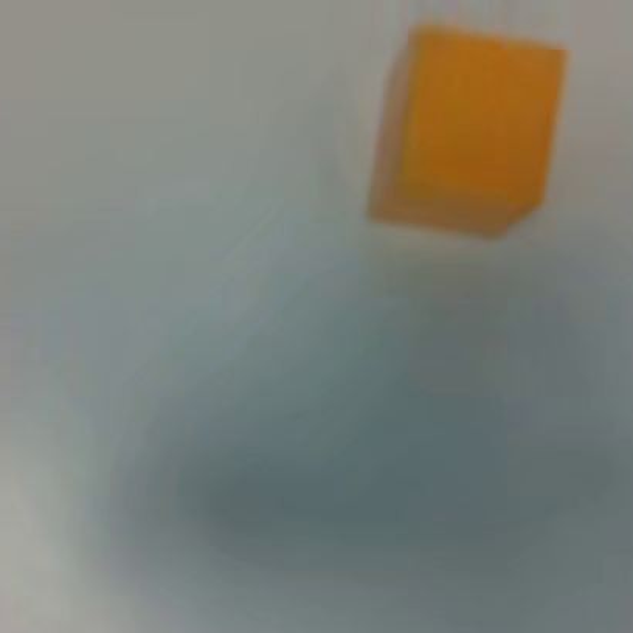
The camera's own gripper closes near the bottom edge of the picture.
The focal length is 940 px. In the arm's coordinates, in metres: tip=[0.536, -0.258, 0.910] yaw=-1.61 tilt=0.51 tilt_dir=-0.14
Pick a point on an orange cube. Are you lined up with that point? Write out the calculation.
Orange cube: pixel (467, 132)
Spot straight below the gripper: (273, 538)
Gap right in the picture: about 0.045 m
Gap up in the picture: about 0.102 m
Picture right, in the arm's axes = (cos(yaw), sin(yaw)) = (cos(-1.61), sin(-1.61)) = (-0.039, -0.999)
Picture up, in the arm's axes = (-sin(yaw), cos(yaw)) = (0.999, -0.039)
Move = gap right * picture right + gap up * picture up = 0.045 * (-0.039, -0.999) + 0.102 * (0.999, -0.039) = (0.100, -0.049) m
Goal = tip + move = (0.536, -0.258) + (0.100, -0.049) = (0.636, -0.307) m
Distance to move = sqrt(0.100^2 + (-0.049)^2) = 0.111 m
Lined up (within 0.02 m)? 0.111 >= 0.02, so no
